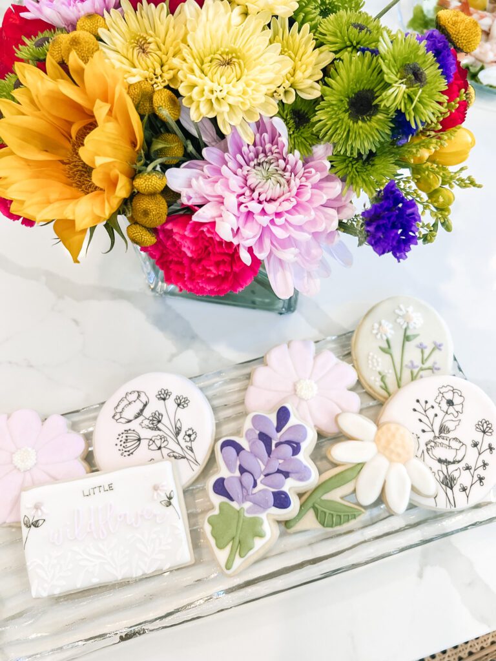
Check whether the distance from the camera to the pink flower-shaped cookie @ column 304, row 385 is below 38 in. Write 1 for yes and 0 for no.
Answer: 1
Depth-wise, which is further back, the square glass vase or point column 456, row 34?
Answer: square glass vase
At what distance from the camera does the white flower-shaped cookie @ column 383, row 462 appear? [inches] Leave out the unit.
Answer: 17.4
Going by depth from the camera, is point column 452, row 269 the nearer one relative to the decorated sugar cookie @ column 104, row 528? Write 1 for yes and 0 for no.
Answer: 0
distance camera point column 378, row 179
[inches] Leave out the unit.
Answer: 13.4
